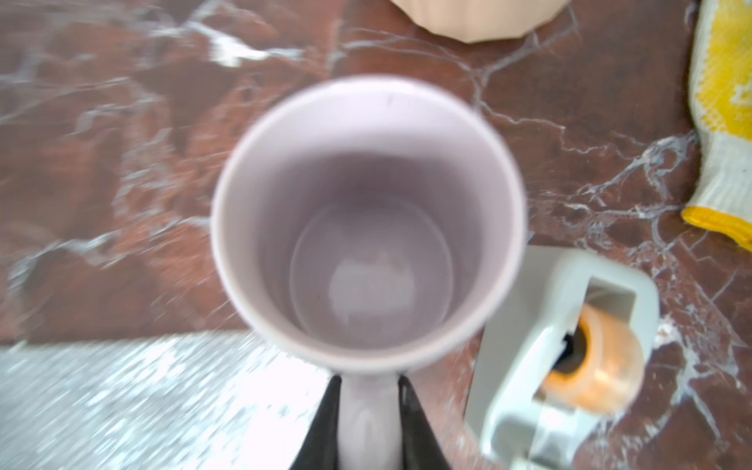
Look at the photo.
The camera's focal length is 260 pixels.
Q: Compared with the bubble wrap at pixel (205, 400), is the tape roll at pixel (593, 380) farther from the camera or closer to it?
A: closer
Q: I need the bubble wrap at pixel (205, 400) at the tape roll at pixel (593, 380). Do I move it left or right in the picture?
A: right
